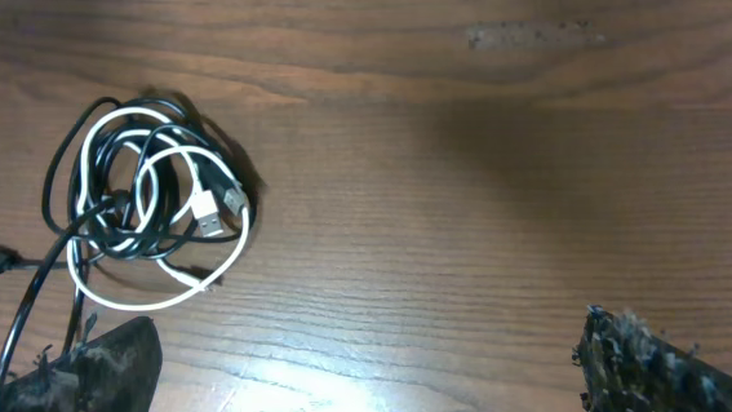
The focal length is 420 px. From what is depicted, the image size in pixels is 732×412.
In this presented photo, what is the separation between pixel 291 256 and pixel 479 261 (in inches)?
4.42

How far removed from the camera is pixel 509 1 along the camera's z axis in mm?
256

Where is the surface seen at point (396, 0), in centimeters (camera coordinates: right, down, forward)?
(1.9, -12.9, 26.4)

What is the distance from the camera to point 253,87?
0.880 ft

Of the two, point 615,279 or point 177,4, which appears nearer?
point 615,279

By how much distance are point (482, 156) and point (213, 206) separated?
0.521ft

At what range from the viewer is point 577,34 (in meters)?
0.250

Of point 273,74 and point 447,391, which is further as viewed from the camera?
point 273,74

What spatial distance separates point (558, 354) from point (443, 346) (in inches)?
2.51

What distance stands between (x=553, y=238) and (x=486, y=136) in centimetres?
7.0

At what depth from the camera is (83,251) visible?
0.270m

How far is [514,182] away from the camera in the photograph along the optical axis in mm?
245

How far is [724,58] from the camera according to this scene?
9.44 inches

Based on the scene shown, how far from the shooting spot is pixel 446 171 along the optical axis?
0.250 meters

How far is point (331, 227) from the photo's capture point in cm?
25.4

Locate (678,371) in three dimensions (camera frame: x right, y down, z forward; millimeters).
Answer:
(51, 27, 67)

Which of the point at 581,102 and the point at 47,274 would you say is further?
the point at 47,274

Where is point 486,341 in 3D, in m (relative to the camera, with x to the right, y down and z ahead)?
(0.069, 0.077, 0.239)

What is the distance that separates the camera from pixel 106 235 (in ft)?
0.831

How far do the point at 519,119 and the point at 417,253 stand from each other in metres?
0.100

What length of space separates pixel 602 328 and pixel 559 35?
8.55 inches
